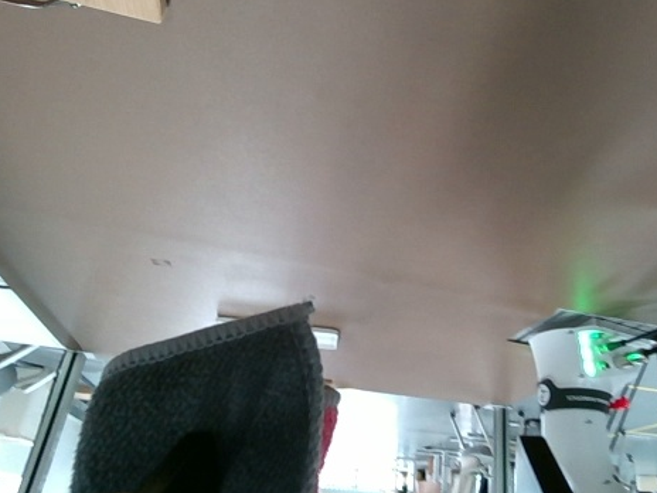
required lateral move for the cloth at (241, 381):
left
